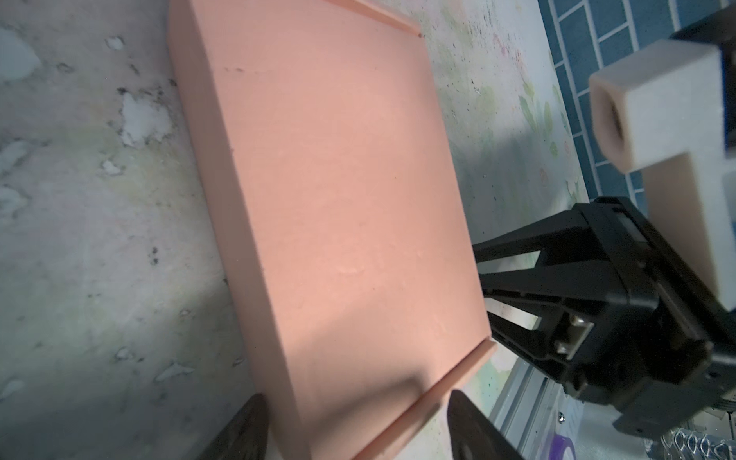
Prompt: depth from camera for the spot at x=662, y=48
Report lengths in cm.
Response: about 9.6 cm

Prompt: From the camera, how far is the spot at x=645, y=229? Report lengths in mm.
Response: about 136 mm

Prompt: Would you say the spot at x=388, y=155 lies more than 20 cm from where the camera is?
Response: nope

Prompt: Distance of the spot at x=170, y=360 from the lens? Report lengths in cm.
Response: about 8.2 cm

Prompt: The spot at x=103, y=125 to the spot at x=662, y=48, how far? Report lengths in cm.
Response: about 18.4 cm

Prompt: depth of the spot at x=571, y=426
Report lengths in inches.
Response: about 11.2 in

